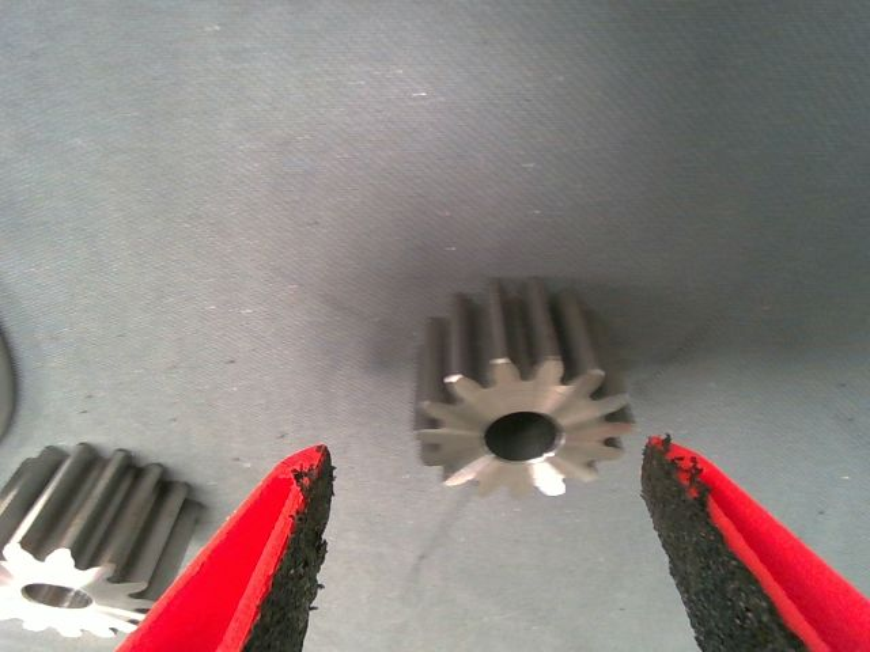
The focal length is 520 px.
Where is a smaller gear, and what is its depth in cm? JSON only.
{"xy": [524, 394], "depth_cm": 9.2}
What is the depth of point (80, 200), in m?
0.095
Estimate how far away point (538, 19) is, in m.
0.078
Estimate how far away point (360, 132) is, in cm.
8.8
